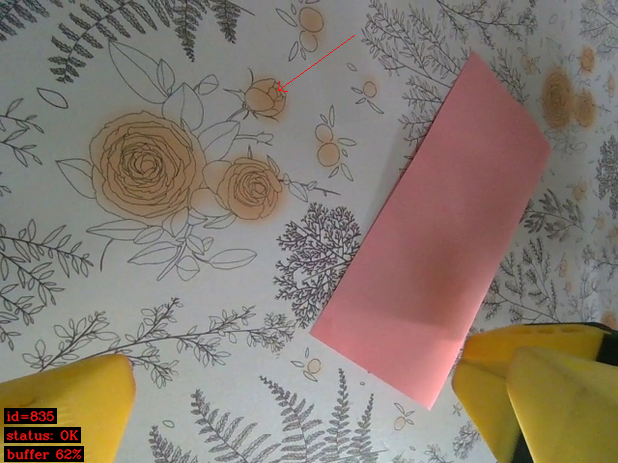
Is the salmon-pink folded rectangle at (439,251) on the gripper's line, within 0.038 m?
No.
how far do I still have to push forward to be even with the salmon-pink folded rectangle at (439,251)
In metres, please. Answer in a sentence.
Measured along the approach axis, the fingertips are short of the salmon-pink folded rectangle at (439,251) by 0.126 m.
